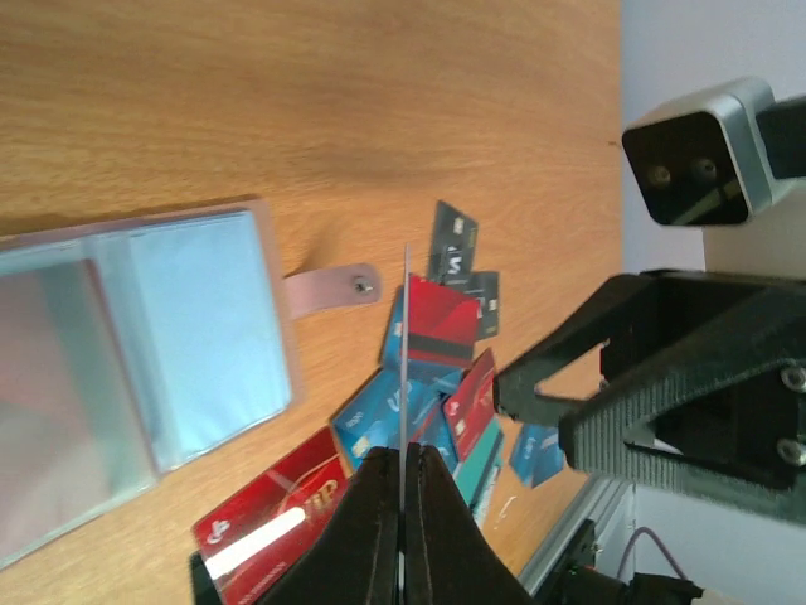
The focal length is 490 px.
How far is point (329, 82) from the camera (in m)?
0.263
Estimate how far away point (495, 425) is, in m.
0.420
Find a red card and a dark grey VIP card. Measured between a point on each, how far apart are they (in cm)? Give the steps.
Red card: at (265, 528), depth ≈ 24.2 cm
Dark grey VIP card: at (451, 240), depth ≈ 35.8 cm
Gap across the image ≈ 18.8 cm
Depth gap = 35.8 - 24.2 = 11.6 cm
Straight-line distance = sqrt(gap across the image^2 + depth gap^2) = sqrt(18.8^2 + 11.6^2) = 22.1 cm
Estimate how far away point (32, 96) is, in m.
0.163
